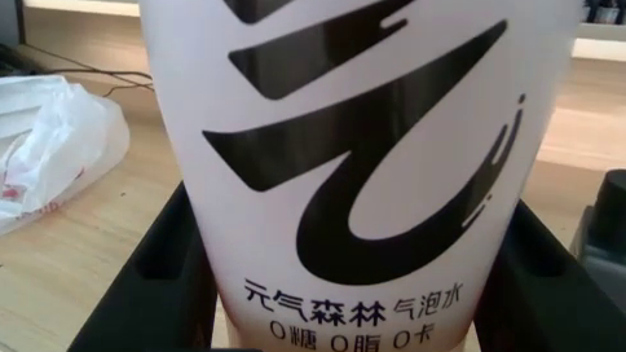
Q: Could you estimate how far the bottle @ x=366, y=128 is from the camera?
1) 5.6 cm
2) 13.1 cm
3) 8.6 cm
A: 1)
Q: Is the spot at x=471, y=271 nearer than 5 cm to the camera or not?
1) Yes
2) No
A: 2)
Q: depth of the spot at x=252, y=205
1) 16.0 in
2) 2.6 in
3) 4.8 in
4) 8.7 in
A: 2)
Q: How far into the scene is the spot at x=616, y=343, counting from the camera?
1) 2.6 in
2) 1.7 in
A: 1)
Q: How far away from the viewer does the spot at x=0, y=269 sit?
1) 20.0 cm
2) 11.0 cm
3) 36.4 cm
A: 3)
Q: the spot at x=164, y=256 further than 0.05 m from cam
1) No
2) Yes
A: 2)
